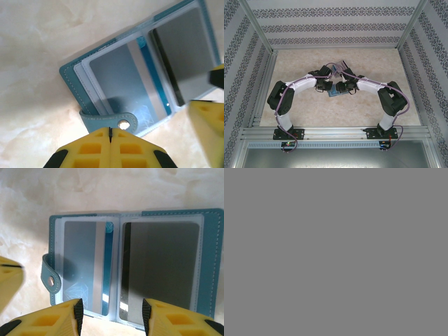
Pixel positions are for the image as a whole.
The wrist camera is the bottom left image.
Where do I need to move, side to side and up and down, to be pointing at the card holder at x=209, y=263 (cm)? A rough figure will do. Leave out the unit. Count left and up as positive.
[-7, 2]
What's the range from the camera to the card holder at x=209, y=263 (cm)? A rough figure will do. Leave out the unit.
10
